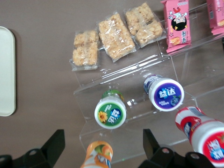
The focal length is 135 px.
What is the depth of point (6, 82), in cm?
40.6
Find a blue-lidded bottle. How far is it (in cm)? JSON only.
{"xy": [163, 93], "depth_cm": 21.9}
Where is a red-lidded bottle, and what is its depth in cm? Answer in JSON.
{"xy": [205, 135], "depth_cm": 16.6}
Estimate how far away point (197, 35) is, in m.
0.359
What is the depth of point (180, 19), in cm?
29.4
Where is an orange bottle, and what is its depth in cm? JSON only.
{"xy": [98, 155], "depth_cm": 22.3}
